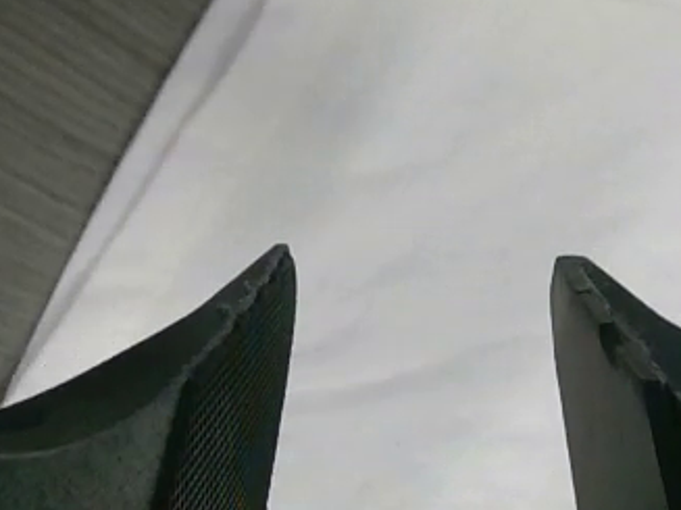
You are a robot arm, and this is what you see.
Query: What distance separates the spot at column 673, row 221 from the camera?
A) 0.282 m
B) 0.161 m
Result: A
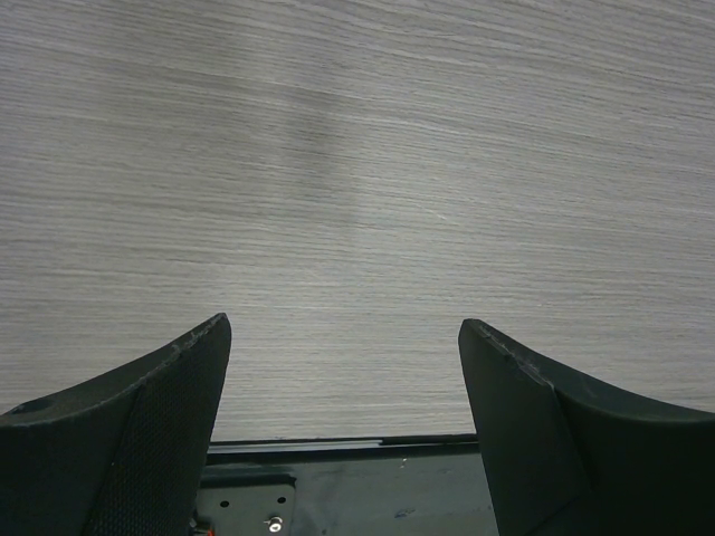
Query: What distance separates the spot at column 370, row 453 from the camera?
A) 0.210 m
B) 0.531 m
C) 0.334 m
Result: C
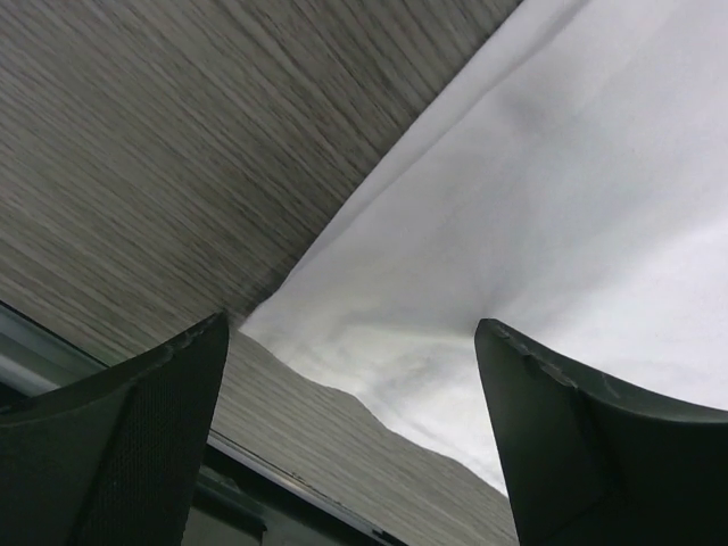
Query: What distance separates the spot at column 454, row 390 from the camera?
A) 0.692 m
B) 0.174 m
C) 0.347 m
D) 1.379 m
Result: B
